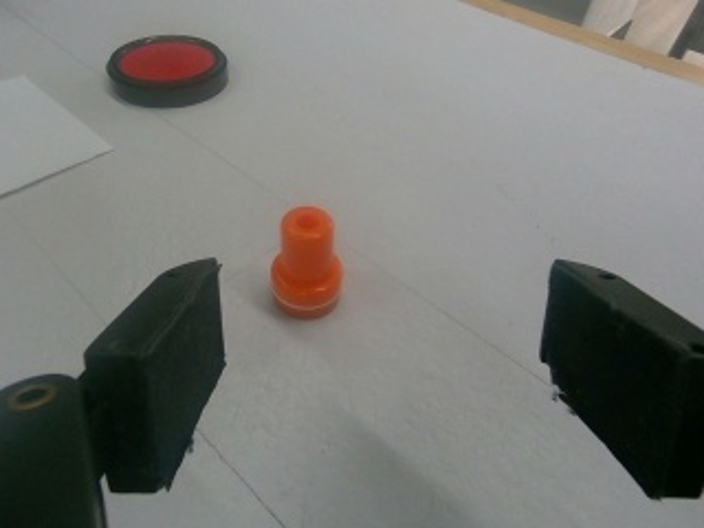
the orange cap measured width:
0.9 inches
longest extent of the orange cap:
1.6 inches
